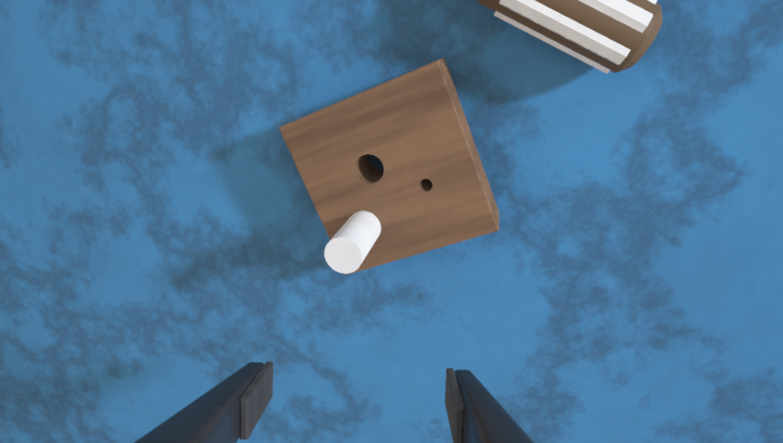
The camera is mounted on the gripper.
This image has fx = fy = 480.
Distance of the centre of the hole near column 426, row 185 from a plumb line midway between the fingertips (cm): 4.6
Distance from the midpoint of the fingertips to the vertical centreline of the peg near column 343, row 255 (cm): 2.9
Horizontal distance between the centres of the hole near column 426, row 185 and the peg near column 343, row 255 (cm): 3.2
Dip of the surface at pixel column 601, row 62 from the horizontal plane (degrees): 68
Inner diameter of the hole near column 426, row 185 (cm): 0.5
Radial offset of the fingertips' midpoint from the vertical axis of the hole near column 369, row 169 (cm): 5.2
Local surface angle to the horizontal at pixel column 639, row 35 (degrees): 1
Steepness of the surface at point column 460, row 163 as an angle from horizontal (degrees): 0
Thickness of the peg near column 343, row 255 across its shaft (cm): 1.4
